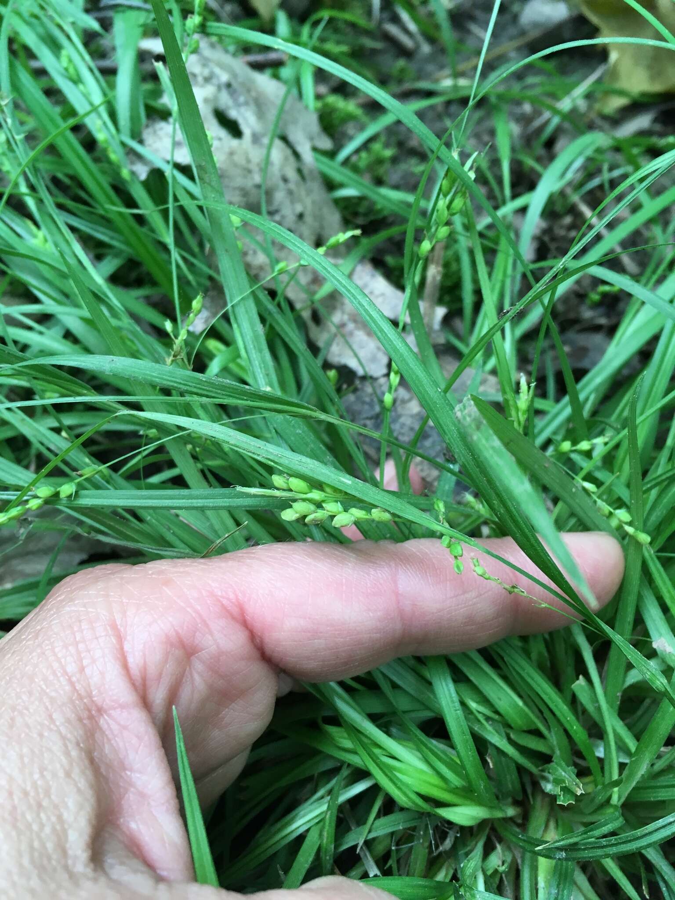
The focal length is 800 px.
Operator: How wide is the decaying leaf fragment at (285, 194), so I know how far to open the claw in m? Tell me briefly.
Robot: The decaying leaf fragment at (285, 194) is roughly 0.051 metres across.
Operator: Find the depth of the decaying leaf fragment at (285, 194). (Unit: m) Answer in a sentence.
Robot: Judging by eye, the decaying leaf fragment at (285, 194) is 0.184 metres from the camera.
